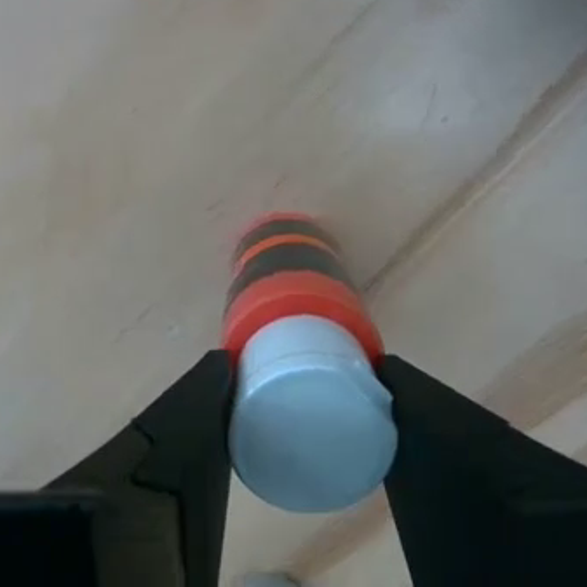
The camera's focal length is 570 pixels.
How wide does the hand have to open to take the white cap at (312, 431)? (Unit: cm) about 2.4 centimetres
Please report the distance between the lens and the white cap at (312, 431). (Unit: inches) about 3.4 inches
